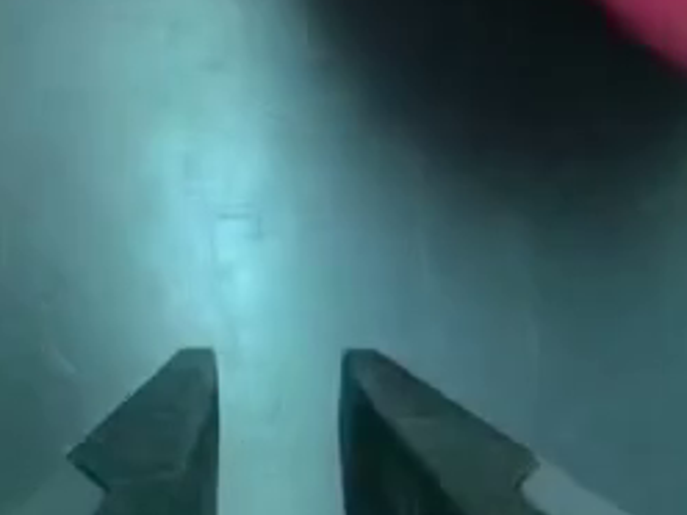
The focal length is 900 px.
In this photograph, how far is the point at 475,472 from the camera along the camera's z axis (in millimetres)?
76

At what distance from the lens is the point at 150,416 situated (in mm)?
82

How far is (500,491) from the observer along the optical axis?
0.240 ft

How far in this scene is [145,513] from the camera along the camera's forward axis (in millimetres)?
65
